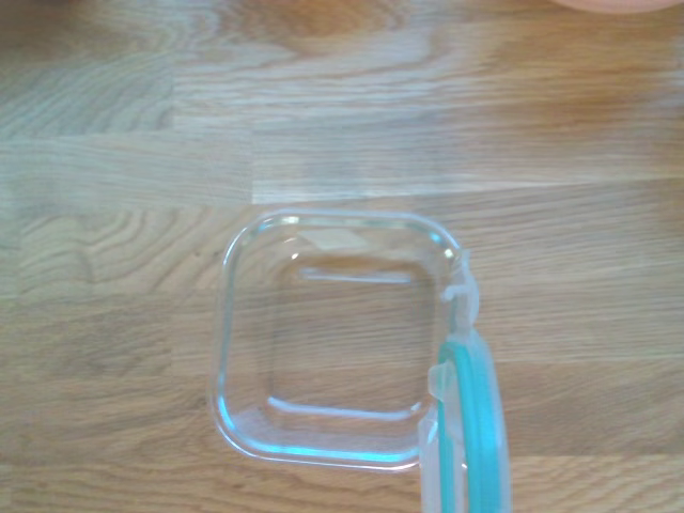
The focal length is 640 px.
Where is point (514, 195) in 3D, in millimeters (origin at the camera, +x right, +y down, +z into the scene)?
(97, -39, 379)

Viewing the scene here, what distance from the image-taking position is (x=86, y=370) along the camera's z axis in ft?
1.305

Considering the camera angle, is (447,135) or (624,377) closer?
(624,377)

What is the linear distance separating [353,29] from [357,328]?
0.186m

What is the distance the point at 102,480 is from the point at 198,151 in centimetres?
20.9

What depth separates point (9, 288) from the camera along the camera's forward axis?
16.13 inches

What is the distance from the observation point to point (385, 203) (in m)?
0.387

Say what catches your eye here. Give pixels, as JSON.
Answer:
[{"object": "lid", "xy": [468, 421]}, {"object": "clear square food container", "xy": [326, 351]}]

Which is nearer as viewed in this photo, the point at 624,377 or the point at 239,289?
the point at 624,377

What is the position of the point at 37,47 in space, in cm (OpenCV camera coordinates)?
(-20.6, -14.1, 42.6)

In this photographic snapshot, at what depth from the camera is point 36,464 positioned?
395 mm

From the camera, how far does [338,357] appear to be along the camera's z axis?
38.0cm

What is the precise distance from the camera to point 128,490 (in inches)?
15.21

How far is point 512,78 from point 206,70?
190mm

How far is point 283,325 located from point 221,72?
16.6 cm

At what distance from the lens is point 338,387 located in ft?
1.241

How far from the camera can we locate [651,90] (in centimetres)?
37.6
